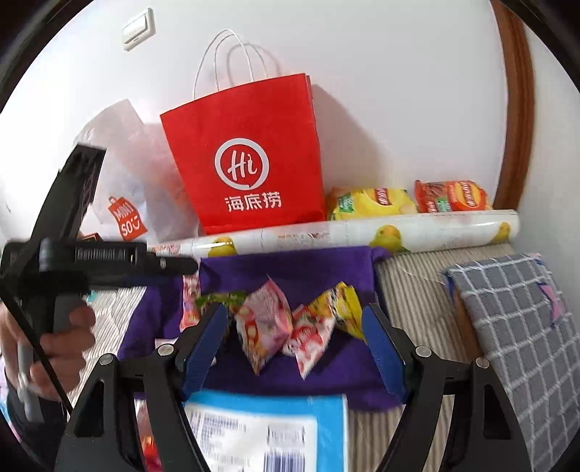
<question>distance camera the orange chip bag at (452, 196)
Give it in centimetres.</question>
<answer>35.0 centimetres.</answer>
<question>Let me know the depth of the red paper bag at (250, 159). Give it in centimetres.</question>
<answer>29.9 centimetres.</answer>
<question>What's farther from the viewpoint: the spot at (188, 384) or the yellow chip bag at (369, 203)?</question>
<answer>The yellow chip bag at (369, 203).</answer>
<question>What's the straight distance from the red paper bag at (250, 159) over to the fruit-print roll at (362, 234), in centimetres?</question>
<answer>19.1 centimetres.</answer>
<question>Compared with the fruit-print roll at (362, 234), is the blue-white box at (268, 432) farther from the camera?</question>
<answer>No.</answer>
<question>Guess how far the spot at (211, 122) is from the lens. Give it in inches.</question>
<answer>10.4 inches.</answer>
